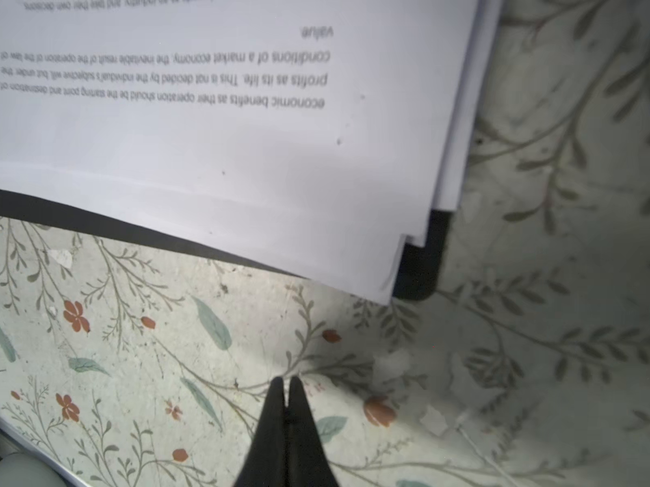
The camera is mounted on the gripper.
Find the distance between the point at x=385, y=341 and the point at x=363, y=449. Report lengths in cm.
4.7
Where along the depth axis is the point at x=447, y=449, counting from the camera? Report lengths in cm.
10.7
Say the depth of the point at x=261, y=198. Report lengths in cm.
9.1
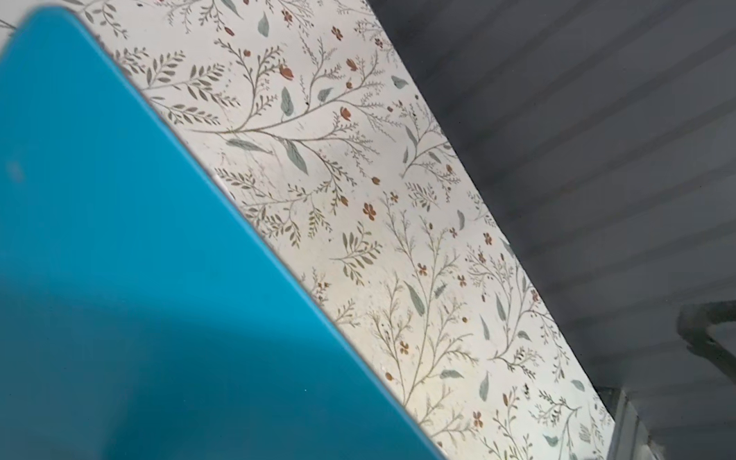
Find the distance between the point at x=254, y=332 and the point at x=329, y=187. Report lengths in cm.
35.6
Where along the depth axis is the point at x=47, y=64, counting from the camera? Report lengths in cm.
6.6
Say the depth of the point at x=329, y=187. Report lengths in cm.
42.9
